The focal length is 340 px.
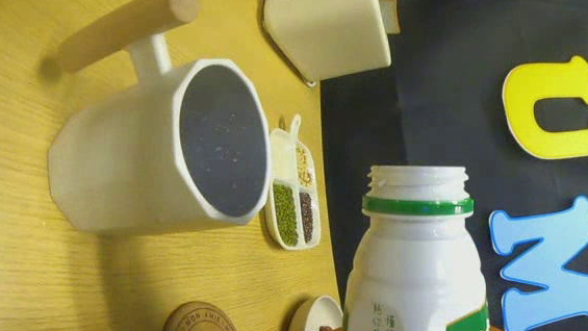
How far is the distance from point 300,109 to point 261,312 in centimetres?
42.9

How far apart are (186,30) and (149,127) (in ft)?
0.892

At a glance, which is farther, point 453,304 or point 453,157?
point 453,157

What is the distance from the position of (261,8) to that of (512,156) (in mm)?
652

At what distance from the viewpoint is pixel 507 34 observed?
2.411 feet

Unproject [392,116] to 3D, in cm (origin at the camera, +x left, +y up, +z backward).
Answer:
(-23.3, 14.0, -79.6)

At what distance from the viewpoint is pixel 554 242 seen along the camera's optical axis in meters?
0.594

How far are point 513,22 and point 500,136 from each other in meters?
0.413

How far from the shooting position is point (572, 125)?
62.9cm

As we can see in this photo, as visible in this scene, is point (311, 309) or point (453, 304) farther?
point (311, 309)

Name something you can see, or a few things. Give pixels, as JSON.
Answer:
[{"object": "tabletop", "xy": [58, 269]}, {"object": "cup", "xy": [315, 321]}]

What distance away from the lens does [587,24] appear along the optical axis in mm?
650

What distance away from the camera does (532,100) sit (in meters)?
0.679

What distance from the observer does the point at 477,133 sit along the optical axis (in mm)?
714

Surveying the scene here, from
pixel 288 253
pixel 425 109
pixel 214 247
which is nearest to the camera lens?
pixel 214 247

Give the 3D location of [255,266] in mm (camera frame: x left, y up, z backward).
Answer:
(48, -124, -363)

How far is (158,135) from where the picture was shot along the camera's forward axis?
0.116m

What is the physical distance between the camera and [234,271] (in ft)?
1.071
